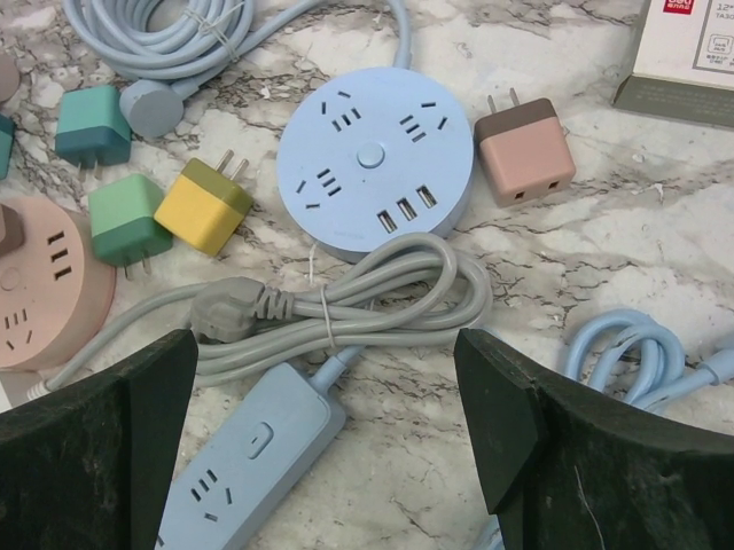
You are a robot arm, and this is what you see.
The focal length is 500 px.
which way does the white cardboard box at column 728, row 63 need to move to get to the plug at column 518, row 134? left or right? left
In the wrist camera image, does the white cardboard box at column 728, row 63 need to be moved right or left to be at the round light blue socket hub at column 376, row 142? left
